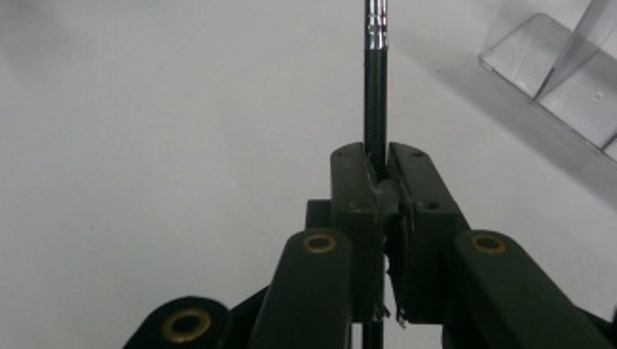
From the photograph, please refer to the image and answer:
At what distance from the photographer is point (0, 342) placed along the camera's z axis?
20.7cm

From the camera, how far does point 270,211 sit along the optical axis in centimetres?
21.5

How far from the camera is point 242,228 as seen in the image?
21.4cm

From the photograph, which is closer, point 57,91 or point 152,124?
point 152,124

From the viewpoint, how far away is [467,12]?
0.253 metres

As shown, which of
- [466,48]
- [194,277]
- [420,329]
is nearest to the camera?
[420,329]

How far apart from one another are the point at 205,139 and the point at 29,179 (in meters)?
0.103

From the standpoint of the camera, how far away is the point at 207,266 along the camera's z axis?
20.8 cm

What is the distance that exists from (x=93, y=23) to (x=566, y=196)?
31.5 cm

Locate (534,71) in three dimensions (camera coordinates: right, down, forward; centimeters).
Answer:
(11.9, -5.4, 20.7)

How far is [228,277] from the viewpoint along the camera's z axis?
0.204 meters

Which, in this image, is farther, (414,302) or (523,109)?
(523,109)

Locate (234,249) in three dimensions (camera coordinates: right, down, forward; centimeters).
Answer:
(-3.6, 3.7, 21.0)

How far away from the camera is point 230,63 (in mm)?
262

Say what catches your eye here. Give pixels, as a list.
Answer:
- thin black pen [374, 57]

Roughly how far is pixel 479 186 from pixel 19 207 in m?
0.247

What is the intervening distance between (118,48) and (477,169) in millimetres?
239

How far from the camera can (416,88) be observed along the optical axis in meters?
0.234
